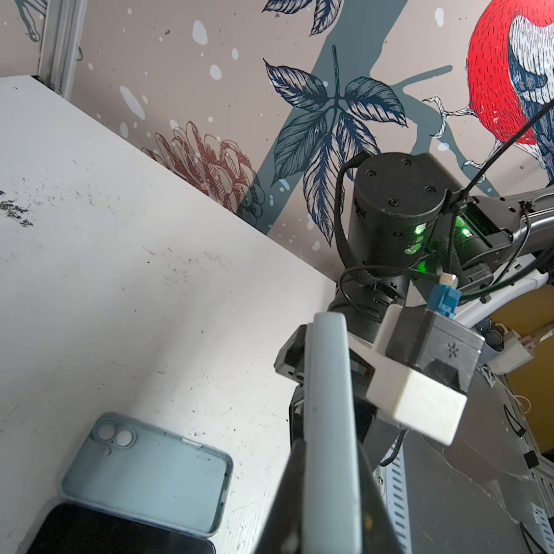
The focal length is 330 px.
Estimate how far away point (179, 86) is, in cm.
65.1
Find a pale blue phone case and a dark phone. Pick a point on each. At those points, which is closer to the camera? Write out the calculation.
Pale blue phone case: at (141, 473), depth ≈ 32.5 cm
Dark phone: at (83, 537), depth ≈ 26.9 cm
Comparison: 26.9 < 32.5
Closer: dark phone
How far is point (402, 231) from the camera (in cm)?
20.8
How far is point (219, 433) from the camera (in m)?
0.395
